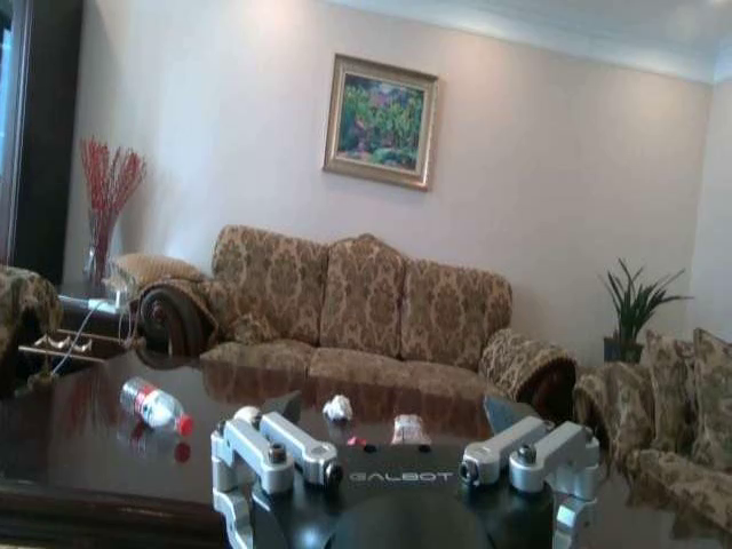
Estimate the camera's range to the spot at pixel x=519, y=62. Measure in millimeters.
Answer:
Depth: 2990 mm.
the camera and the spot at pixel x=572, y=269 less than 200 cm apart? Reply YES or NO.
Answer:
NO
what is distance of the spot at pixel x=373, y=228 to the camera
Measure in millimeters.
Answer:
It's about 2952 mm away.
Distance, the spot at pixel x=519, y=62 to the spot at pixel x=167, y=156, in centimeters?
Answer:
That's roughly 282.9 cm.
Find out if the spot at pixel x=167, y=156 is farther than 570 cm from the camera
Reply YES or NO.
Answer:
NO
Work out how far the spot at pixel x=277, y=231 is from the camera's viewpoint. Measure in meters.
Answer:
It's roughly 2.894 m from the lens.
